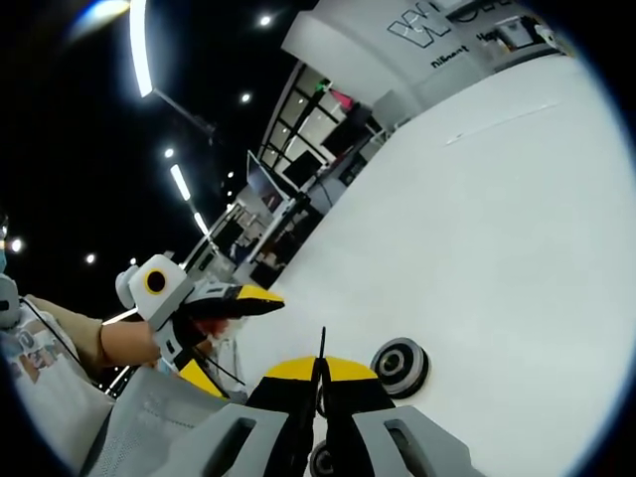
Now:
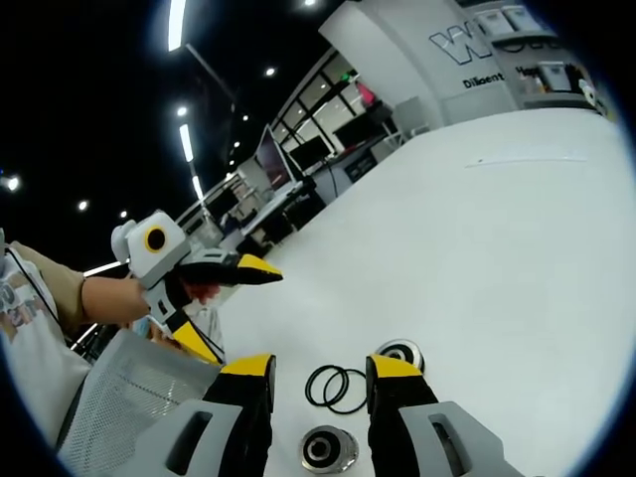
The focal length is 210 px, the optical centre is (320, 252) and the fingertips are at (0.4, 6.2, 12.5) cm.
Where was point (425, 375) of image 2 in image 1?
[428, 376]
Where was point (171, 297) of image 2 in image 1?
[178, 336]
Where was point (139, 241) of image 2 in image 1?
[140, 286]
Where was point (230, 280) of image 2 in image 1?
[234, 313]
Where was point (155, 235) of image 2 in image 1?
[154, 277]
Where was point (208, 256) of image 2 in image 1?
[210, 292]
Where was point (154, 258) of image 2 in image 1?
[157, 300]
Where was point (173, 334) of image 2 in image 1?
[180, 372]
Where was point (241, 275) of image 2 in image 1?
[244, 307]
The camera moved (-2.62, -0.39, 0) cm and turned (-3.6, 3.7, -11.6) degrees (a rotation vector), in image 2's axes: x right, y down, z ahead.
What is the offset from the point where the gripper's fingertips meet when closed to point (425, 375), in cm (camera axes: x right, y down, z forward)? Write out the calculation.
In image 1: (428, 376)
Lens distortion: too large to triangulate
Depth ~ 12.7 cm
Right of the camera ~ 8.0 cm
Down from the camera ~ 9.4 cm
From the fingertips = (right, down, depth) - fingertips = (8.0, 9.4, 12.7) - (0.4, 6.2, 12.5) = (7.6, 3.2, 0.2) cm
Would the fingertips close on that exact spot? no
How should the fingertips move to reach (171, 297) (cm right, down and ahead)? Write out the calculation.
In image 1: (178, 336)
Lens distortion: too large to triangulate
Depth ~ 17.2 cm
Right of the camera ~ -15.2 cm
Down from the camera ~ 4.6 cm
From the fingertips = (right, down, depth) - fingertips = (-15.2, 4.6, 17.2) - (0.4, 6.2, 12.5) = (-15.6, -1.6, 4.7) cm
Would the fingertips close on that exact spot? no
